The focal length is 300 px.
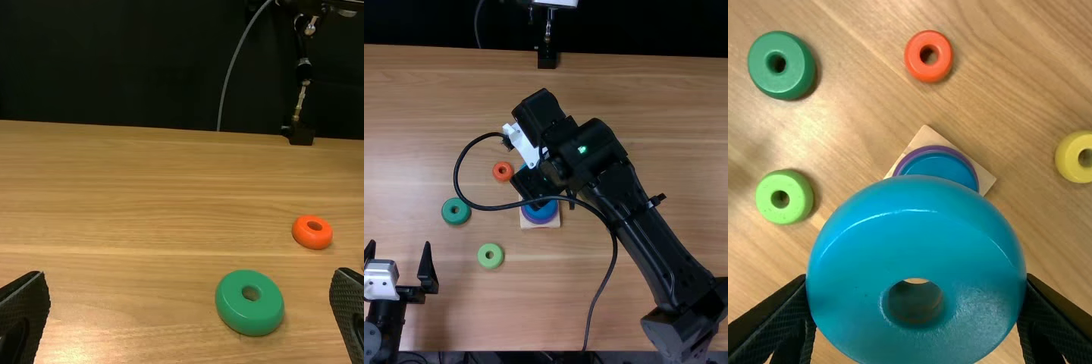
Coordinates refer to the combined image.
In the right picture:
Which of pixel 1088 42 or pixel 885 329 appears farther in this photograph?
pixel 1088 42

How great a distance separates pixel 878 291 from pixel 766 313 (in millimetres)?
27

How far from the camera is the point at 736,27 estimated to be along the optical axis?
0.273 metres

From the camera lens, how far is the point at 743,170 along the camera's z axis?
11.56 inches

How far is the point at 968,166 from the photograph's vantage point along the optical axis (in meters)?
0.237

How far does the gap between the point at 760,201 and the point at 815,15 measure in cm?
18.0

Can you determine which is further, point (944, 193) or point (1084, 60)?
point (1084, 60)

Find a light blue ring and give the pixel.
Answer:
(916, 226)

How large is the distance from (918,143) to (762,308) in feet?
0.694

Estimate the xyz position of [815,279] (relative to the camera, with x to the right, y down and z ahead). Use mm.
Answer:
(-25, 26, 79)

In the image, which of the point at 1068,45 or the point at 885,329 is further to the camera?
the point at 1068,45

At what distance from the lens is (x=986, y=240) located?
0.073 m

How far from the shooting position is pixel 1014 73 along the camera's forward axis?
0.895 ft

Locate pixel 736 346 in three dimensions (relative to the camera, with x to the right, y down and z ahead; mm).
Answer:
(-33, 31, 56)

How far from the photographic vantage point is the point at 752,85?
28.1cm

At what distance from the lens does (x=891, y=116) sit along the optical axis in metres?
0.282

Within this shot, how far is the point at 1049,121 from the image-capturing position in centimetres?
27.9

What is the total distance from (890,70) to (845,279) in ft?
0.777
